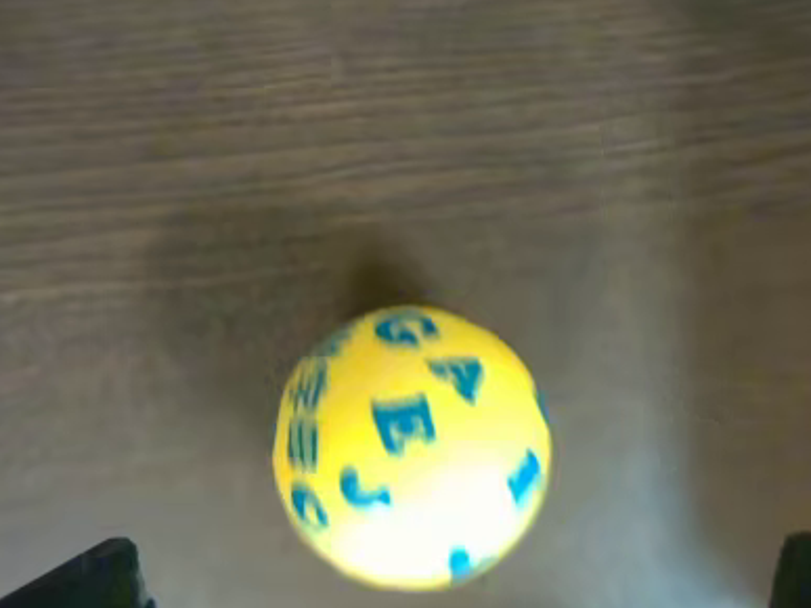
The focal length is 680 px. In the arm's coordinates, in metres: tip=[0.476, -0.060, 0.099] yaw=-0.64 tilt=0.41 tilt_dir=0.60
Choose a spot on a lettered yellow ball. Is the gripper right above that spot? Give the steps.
Lettered yellow ball: at (411, 437)
Where the gripper would land: (434, 485)
Gap right in the image ~ -0.004 m
Gap up in the image ~ 0.010 m
Image right, in the arm's axes = (cos(yaw), sin(yaw)) = (cos(-0.64), sin(-0.64)) = (0.802, -0.597)
Image up, in the arm's axes = (-sin(yaw), cos(yaw)) = (0.597, 0.802)
Move = gap right * image right + gap up * image up = -0.004 * (0.802, -0.597) + 0.010 * (0.597, 0.802) = (0.003, 0.010) m
Goal = tip + move = (0.476, -0.060) + (0.003, 0.010) = (0.479, -0.050) m
Distance to move = sqrt(0.003**2 + 0.010**2) = 0.010 m
Lined up (within 0.02 m)? 0.010 < 0.02, so yes
